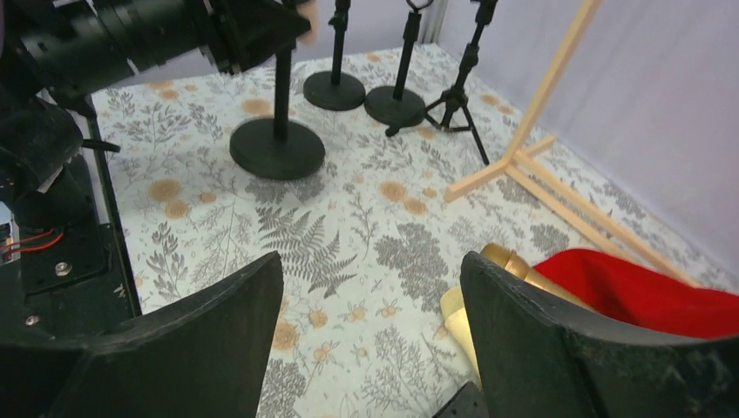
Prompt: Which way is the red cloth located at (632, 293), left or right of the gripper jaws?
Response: Easy: right.

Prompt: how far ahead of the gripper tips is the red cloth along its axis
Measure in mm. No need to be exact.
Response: Estimated 110 millimeters.

